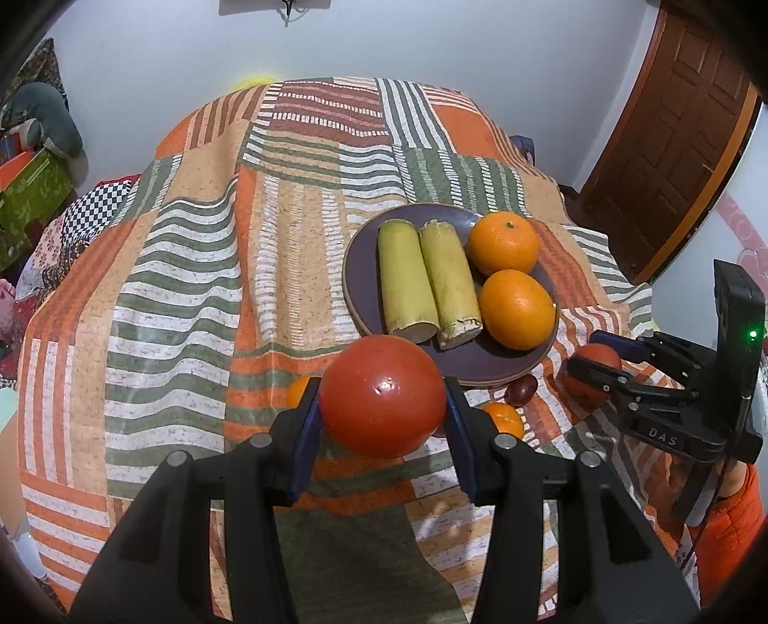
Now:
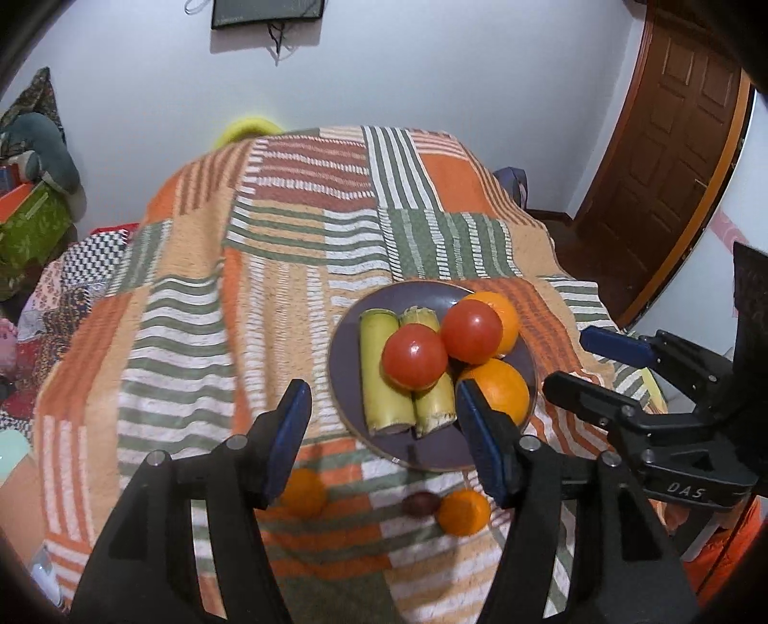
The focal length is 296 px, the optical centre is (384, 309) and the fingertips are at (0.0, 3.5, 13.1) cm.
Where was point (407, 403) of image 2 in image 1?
[431, 305]
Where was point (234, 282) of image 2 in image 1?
[248, 194]
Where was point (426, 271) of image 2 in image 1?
[441, 202]
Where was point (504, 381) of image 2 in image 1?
[530, 293]
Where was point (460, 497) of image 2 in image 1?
[488, 410]
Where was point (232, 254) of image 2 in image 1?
[247, 171]
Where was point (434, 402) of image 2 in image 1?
[458, 307]
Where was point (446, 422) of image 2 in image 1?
[472, 329]
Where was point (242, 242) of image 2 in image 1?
[257, 163]
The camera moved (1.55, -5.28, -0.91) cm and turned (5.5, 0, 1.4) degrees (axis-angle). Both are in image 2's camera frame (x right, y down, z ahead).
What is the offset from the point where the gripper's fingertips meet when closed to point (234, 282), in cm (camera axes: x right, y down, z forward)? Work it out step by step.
In image 1: (248, 194)
Lens distortion: too large to triangulate
Depth by eye: about 25.4 cm
Right of the camera: about -14.3 cm
Down from the camera: about -2.6 cm
From the fingertips = (right, down, depth) - fingertips = (-14.3, -2.6, 25.4) - (0.0, 3.5, 13.1) = (-14.3, -6.1, 12.3) cm
If I closed now, would that point be between the fingertips? no
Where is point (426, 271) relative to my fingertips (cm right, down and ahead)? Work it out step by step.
In image 1: (441, 202)
Lens distortion: too large to triangulate
Depth by eye: about 36.8 cm
Right of the camera = (x - centre x) * depth / focal length = (426 - 384) * 36.8 / 296 = 5.2 cm
Down from the camera = (y - centre y) * depth / focal length = (271 - 309) * 36.8 / 296 = -4.7 cm
From the fingertips = (right, down, depth) - fingertips = (5.2, -4.7, 36.8) - (0.0, 3.5, 13.1) = (5.2, -8.2, 23.7) cm
If I closed now, would that point be between the fingertips? no
